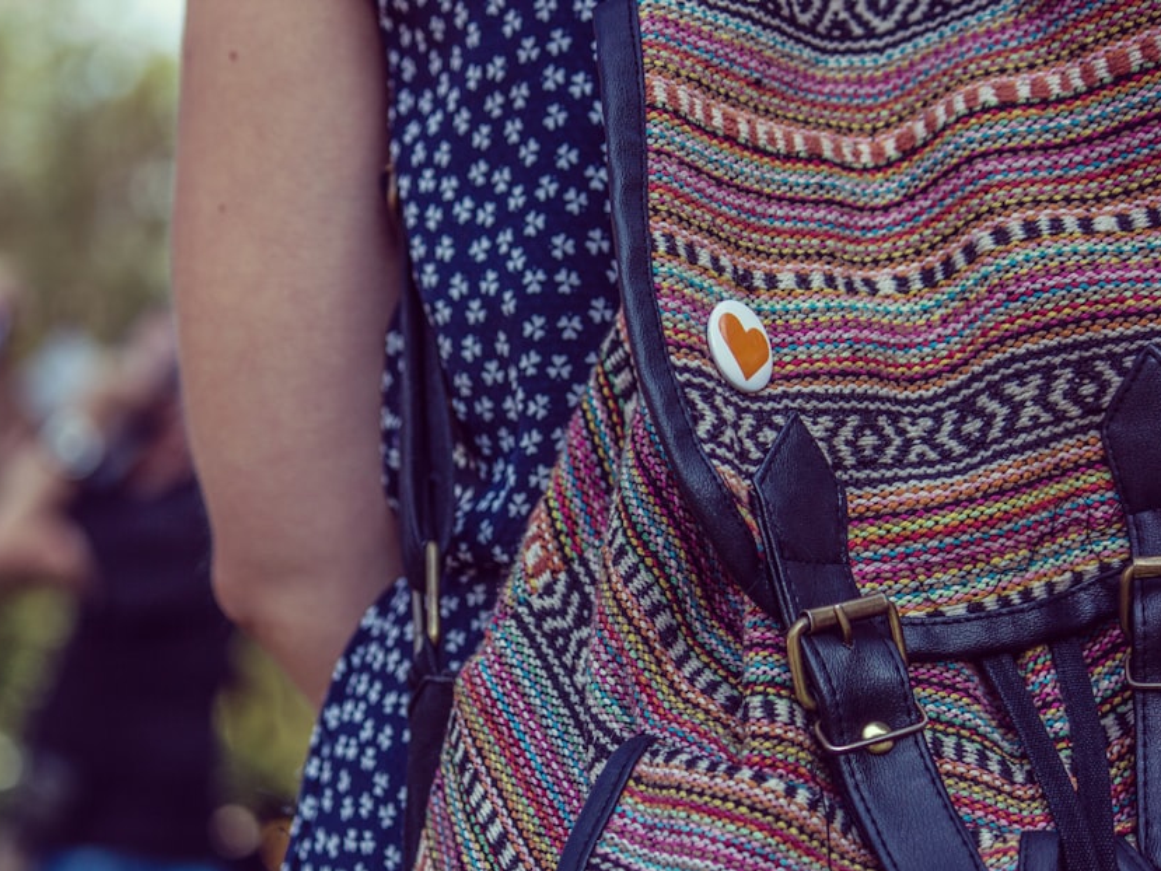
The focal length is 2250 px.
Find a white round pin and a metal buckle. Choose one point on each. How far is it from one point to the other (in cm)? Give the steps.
White round pin: at (740, 346), depth ≈ 59.8 cm
Metal buckle: at (843, 623), depth ≈ 57.9 cm
Difference across the image ≈ 7.6 cm
Depth difference = 59.8 - 57.9 = 1.9 cm
Total distance = √(difference across the image² + depth difference²) = √(7.6² + 1.9²) = 7.8 cm
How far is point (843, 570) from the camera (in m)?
0.590
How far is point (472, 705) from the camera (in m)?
0.635
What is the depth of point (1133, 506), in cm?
59.4
